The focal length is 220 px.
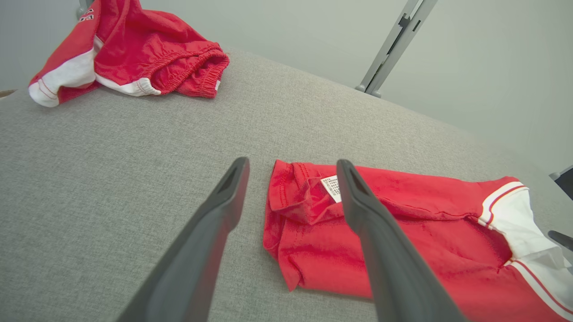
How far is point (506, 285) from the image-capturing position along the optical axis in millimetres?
226

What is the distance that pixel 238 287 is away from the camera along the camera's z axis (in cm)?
17.6

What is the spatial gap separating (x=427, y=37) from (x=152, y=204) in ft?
2.95

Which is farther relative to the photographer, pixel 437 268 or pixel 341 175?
pixel 437 268

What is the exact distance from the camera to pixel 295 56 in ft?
2.60

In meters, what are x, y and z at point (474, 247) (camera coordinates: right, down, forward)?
(0.229, 0.115, 0.256)

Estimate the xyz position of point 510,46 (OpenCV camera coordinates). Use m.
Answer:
(0.748, -0.358, 0.683)

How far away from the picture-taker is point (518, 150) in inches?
36.29

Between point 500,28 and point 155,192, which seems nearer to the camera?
point 155,192

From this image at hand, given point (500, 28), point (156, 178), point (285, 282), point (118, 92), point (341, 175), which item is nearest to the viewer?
point (341, 175)

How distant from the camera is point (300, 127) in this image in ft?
1.02

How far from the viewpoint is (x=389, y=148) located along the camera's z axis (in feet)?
1.12

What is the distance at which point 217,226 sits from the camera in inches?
2.77

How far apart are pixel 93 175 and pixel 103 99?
111 millimetres

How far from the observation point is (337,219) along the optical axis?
0.680 ft

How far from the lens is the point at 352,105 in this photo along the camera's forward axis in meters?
0.41

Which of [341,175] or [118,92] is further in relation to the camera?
[118,92]

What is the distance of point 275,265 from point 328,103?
0.926 feet

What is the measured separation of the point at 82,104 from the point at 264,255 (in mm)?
265

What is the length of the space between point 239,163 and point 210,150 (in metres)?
0.16

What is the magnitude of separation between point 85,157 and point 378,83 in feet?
2.91

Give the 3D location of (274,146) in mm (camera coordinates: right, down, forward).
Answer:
(-15, -10, 273)

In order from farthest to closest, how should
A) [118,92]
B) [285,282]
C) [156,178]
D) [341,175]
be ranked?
[118,92]
[156,178]
[285,282]
[341,175]
